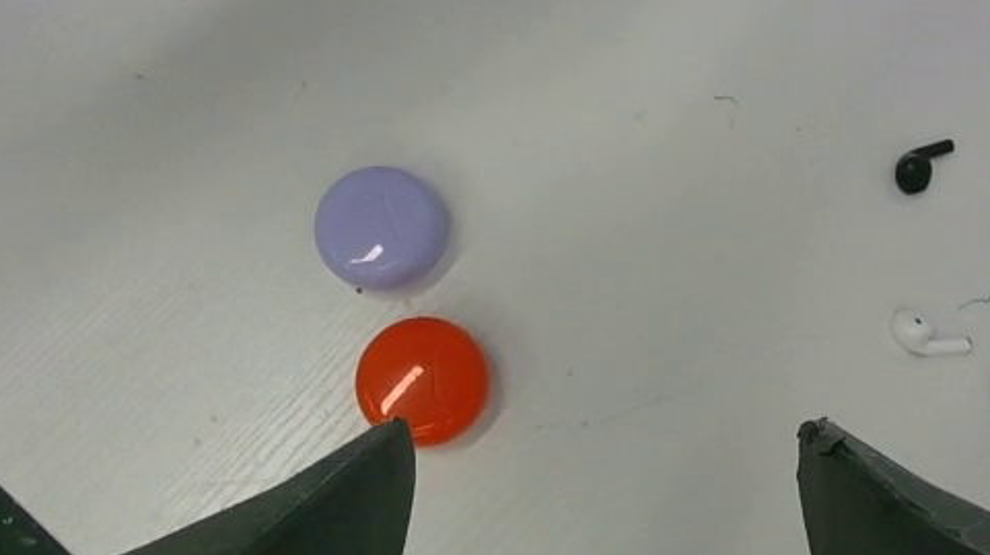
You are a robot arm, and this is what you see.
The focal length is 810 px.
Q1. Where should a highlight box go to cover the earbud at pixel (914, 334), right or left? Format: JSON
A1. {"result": "right"}

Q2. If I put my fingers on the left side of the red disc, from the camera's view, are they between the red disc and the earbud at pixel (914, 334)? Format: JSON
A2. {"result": "no"}

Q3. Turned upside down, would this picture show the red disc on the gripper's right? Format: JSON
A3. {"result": "yes"}

